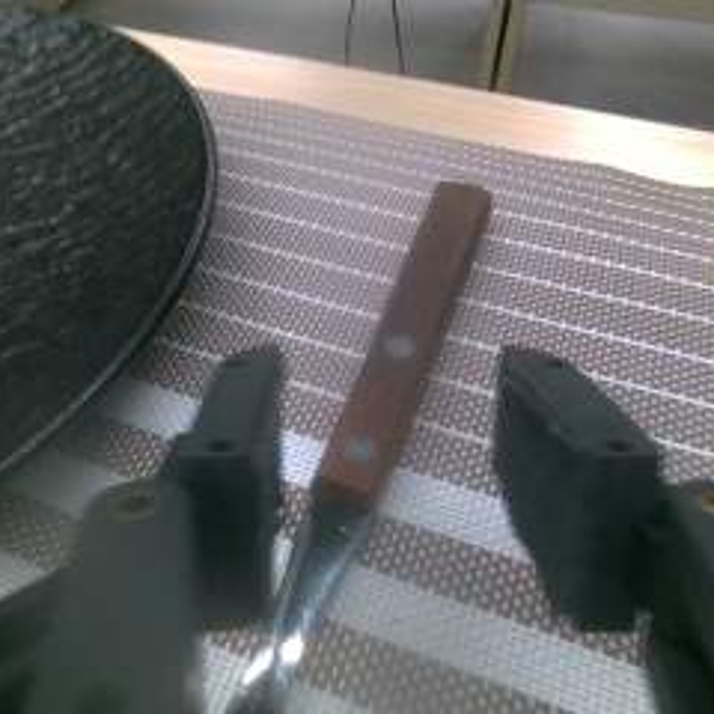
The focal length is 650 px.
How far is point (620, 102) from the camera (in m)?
1.336
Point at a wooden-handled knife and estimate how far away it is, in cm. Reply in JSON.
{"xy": [370, 429], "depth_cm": 13.1}
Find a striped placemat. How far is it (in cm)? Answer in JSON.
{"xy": [611, 275], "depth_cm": 16.7}
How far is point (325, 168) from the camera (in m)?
0.203
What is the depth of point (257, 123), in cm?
22.5
